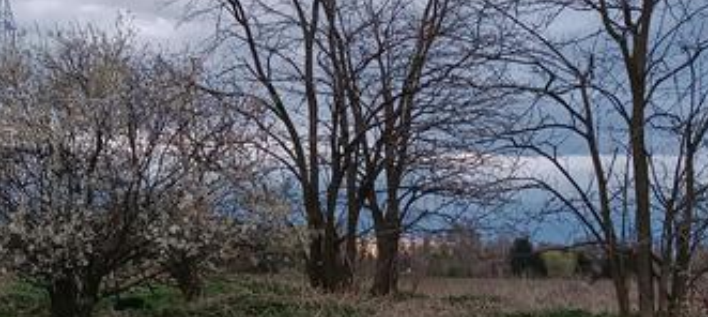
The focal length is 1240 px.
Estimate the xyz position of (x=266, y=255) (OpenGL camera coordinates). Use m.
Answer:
(-1.53, -1.70, -21.63)

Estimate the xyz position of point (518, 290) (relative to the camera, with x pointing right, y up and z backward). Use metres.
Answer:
(3.05, -2.46, -23.77)

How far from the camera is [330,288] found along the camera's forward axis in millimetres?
20965

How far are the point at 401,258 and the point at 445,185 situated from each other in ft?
8.80

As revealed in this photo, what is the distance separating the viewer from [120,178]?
17544mm

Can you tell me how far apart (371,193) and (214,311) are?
4.57 meters

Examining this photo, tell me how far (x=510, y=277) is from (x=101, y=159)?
14.2 m

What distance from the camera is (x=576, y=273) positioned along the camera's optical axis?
84.2 feet

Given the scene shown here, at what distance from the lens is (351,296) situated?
19.1 metres

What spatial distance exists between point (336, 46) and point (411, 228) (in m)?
3.38

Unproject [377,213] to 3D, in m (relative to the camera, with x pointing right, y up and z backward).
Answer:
(0.39, -0.93, -21.47)

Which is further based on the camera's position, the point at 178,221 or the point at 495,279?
the point at 495,279

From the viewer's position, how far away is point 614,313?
748 inches

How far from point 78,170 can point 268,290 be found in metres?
3.80

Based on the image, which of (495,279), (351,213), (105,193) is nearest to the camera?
(105,193)

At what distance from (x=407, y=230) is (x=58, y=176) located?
6.60 meters

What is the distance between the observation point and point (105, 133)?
57.8 ft

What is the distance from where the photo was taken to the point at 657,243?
44.7 feet

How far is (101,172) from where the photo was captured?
17434 mm

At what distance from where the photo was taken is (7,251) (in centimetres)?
1744

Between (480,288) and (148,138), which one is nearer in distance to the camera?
(148,138)

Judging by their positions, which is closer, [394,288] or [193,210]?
[193,210]

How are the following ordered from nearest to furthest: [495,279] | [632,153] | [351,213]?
[632,153] → [351,213] → [495,279]
